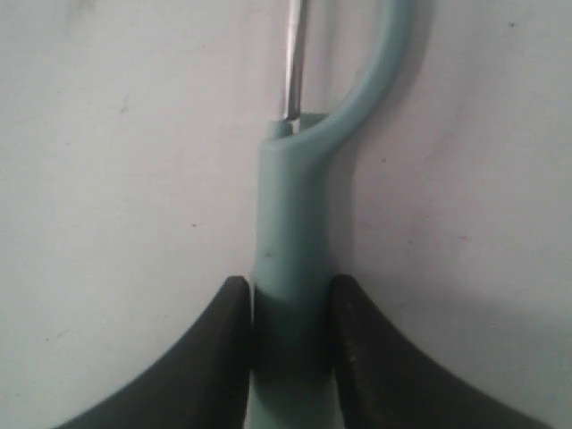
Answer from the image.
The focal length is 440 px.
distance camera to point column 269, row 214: 11.0 cm
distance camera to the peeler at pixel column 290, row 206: 10.8 cm
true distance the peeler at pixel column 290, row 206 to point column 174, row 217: 3.6 cm
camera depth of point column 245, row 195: 12.0 cm
